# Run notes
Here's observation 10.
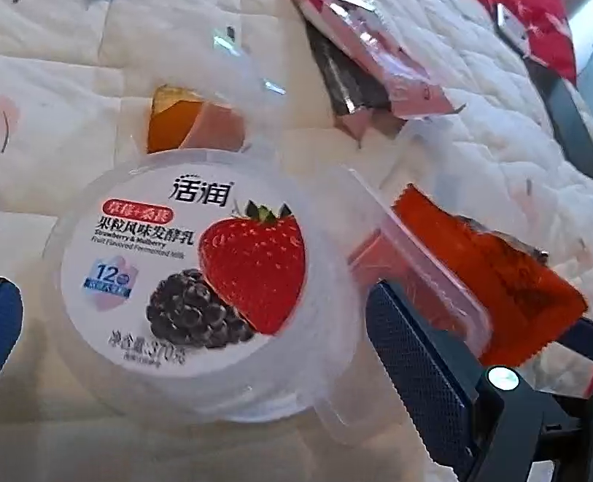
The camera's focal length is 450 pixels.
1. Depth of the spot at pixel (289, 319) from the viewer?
12.3 cm.
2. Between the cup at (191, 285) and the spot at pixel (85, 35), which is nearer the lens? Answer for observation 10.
The cup at (191, 285).
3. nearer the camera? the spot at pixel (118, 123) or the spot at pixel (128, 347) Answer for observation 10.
The spot at pixel (128, 347).
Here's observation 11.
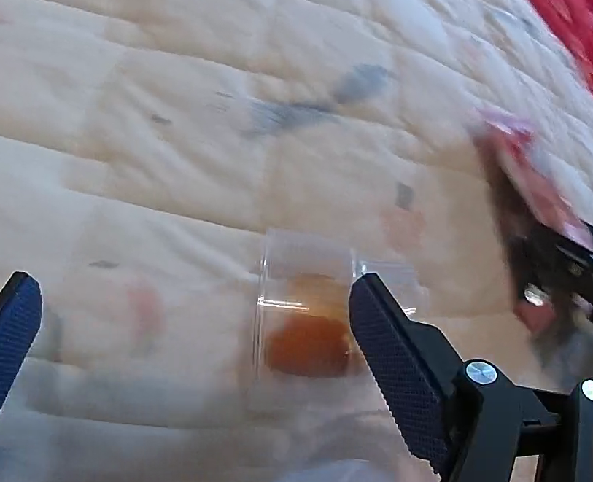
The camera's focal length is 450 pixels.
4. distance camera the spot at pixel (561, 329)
22.9 cm.
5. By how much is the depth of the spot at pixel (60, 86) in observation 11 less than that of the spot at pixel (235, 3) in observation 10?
8.5 cm.
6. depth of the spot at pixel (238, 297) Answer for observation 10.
12.3 cm.
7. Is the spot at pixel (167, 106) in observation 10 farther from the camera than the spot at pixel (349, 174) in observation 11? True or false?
False.
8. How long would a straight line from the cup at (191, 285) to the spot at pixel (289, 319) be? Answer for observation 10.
2.9 cm.
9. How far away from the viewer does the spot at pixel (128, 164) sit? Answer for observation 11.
16.2 cm.
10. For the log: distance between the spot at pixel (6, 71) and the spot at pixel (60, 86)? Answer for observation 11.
2.5 cm.
